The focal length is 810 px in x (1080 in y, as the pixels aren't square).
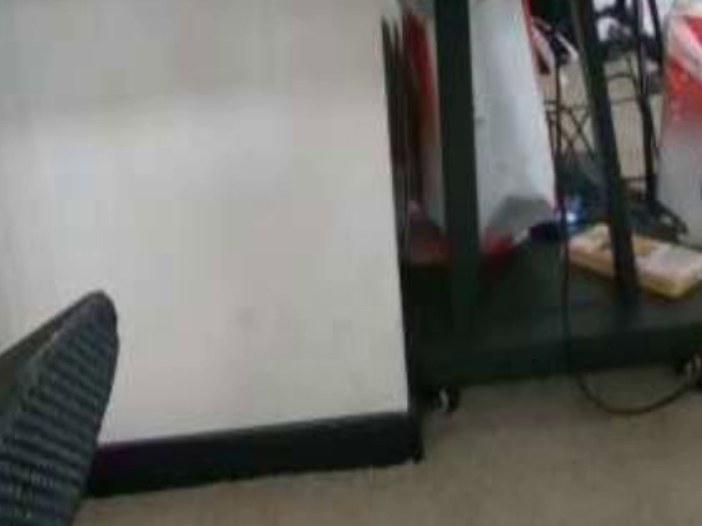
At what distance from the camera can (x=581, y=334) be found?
3.244 ft

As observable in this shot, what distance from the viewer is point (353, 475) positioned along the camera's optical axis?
942mm

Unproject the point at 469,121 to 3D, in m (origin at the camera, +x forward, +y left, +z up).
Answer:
(0.985, -0.148, 0.129)

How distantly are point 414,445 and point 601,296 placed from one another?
0.300 meters

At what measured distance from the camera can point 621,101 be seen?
1904 mm

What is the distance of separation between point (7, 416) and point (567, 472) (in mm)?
870

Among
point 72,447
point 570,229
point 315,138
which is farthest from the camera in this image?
point 570,229

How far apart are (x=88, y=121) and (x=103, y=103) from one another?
2.3 centimetres

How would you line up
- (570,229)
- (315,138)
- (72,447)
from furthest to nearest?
1. (570,229)
2. (315,138)
3. (72,447)

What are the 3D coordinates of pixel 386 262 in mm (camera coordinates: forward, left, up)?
(901, -42, 0)

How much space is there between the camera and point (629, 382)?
1034 millimetres

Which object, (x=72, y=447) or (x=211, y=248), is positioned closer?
(x=72, y=447)

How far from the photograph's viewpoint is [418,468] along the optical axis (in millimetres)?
939

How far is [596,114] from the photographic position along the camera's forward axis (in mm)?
976

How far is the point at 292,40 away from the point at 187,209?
0.596ft

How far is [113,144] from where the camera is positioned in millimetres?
871

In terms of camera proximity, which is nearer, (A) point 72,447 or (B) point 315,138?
(A) point 72,447

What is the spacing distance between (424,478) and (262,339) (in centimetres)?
21.8

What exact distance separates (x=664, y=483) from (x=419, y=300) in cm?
37.7

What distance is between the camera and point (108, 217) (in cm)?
89.3

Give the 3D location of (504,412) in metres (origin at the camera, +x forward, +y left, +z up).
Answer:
(1.010, -0.194, -0.141)

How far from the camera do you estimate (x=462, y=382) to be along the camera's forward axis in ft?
3.290

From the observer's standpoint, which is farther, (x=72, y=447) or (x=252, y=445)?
(x=252, y=445)
